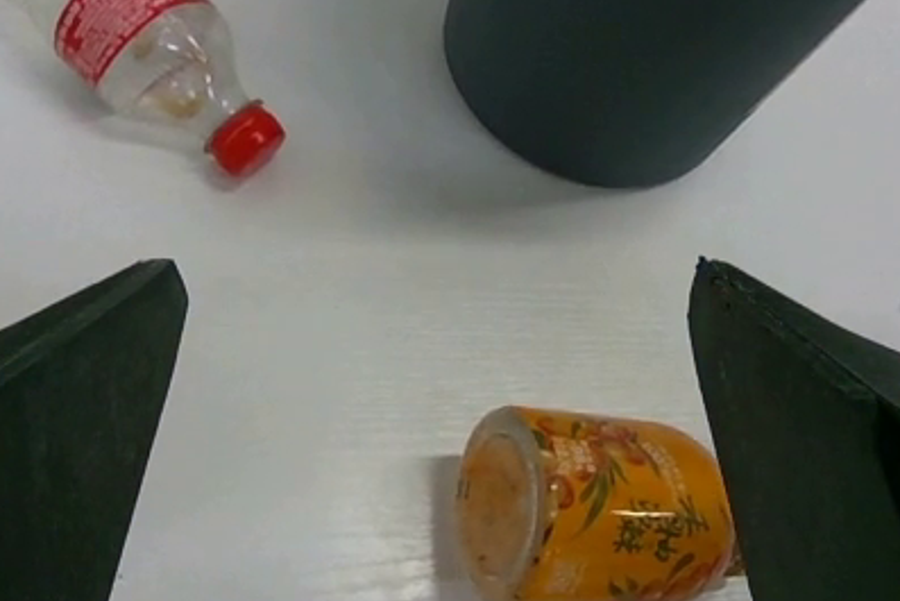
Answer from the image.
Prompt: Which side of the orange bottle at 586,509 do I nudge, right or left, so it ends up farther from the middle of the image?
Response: left

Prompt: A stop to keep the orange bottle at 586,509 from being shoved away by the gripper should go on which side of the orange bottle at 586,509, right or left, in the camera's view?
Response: right

